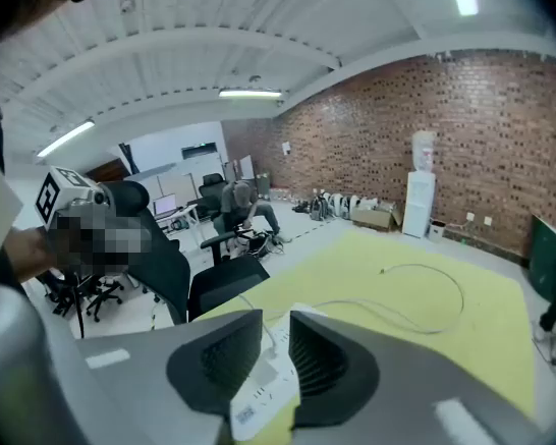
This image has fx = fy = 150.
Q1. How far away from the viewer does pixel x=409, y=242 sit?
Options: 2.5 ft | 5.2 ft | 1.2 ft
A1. 5.2 ft

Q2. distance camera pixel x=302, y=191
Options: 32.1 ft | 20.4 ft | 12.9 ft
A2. 12.9 ft

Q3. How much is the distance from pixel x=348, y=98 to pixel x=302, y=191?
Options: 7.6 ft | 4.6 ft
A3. 7.6 ft

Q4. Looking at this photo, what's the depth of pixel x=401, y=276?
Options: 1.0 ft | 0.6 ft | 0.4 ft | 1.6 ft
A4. 1.0 ft

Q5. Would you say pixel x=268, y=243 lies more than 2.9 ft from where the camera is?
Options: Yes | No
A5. Yes

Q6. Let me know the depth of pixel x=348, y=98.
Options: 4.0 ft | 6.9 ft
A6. 6.9 ft

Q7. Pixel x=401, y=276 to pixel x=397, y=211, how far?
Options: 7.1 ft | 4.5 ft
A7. 7.1 ft

